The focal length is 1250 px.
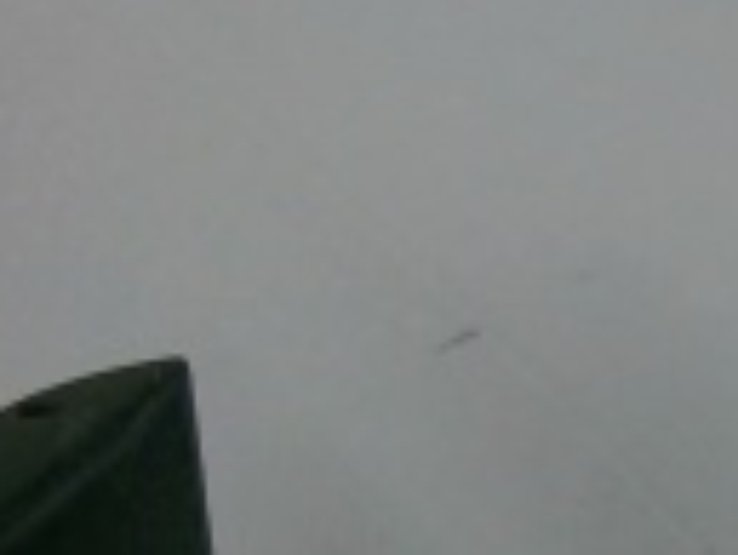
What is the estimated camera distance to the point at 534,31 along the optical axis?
0.196 metres

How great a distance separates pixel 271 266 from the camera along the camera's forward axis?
17.2 cm

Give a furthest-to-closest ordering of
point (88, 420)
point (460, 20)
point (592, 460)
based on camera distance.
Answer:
point (460, 20), point (592, 460), point (88, 420)

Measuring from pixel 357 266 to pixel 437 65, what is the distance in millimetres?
40

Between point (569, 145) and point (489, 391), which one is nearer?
point (489, 391)

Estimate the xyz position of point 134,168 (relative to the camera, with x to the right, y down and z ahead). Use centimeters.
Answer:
(-3.1, -1.5, 18.6)

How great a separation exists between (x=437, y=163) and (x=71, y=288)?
5.0cm

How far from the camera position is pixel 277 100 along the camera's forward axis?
0.191 m

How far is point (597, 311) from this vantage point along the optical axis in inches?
6.33

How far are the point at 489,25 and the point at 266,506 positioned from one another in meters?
0.087

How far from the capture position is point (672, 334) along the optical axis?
15.7 cm

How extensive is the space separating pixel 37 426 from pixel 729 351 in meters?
0.096

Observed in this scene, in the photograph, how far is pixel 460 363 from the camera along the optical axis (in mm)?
158

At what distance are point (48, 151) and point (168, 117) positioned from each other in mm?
16

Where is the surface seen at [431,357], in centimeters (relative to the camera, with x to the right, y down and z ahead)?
(0.8, 1.0, 15.9)

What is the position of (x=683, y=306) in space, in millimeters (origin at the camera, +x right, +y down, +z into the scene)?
(41, 4, 160)

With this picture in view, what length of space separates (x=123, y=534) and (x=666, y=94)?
0.416ft

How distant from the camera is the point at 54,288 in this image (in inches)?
6.82

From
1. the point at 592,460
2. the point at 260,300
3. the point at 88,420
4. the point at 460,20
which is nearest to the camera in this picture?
the point at 88,420

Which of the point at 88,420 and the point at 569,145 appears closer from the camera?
the point at 88,420

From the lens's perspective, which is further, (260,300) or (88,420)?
(260,300)

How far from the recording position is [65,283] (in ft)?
0.570

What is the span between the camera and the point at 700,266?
0.163 meters
